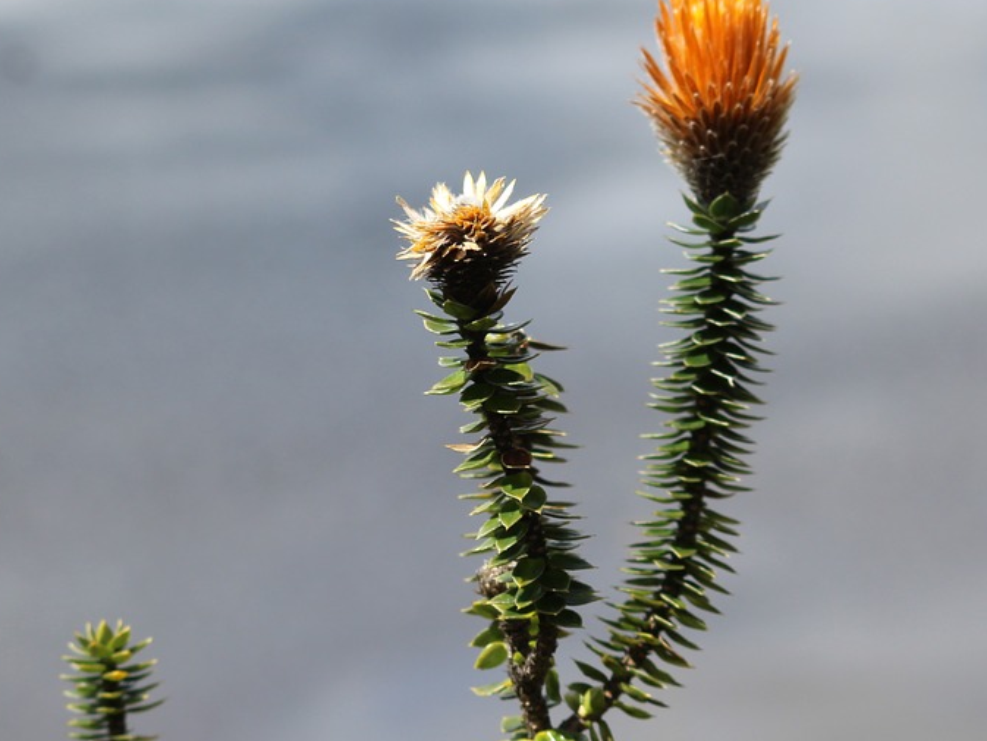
- range to the green sprig at pixel (522, 581): 368 millimetres.
- the orange flower head at pixel (717, 78) range from camera: 396 millimetres.
- the dried white flower head at pixel (470, 236) z-depth: 372 millimetres.
